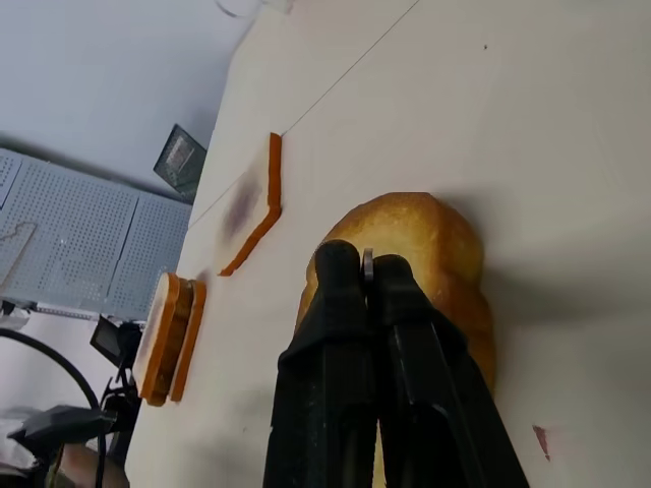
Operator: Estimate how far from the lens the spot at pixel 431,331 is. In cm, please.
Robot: 6.8 cm
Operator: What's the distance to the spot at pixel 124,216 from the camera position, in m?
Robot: 1.440 m
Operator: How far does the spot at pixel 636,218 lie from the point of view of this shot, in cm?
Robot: 10.7 cm
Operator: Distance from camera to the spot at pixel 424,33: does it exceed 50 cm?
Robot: no
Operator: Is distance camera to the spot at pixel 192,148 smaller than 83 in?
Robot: yes
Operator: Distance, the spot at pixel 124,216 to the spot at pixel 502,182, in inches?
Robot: 59.5 in
